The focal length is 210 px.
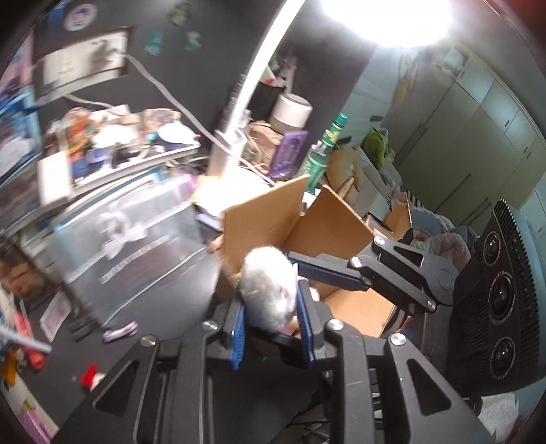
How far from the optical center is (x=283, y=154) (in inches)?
20.06

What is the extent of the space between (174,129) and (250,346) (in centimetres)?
34.8

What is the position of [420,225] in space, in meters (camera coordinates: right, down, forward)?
(0.863, -0.032, 0.993)

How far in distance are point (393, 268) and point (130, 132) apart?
36.2cm

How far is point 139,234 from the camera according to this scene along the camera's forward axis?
24.8 cm

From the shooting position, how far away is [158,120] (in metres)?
0.277

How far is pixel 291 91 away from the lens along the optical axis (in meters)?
0.490

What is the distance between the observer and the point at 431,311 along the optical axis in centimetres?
9.4

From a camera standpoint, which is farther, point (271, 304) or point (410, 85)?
point (410, 85)

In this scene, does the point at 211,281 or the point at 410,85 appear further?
the point at 410,85

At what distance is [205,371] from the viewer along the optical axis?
2.27 inches

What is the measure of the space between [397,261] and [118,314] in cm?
34.8

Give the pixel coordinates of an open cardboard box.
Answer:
[259, 222]

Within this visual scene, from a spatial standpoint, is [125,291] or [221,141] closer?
[125,291]

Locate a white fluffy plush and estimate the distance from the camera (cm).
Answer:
(270, 283), 9.7 cm

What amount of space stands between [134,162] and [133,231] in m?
0.094

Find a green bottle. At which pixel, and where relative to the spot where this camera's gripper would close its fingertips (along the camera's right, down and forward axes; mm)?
[324,150], offset (112, -205, 281)

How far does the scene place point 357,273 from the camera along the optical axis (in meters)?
0.117

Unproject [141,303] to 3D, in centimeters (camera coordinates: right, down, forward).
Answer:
(-20.4, 11.3, 26.6)

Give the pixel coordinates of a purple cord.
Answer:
[121,331]

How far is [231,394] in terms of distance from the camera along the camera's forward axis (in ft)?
0.764

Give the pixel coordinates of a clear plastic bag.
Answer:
(137, 246)
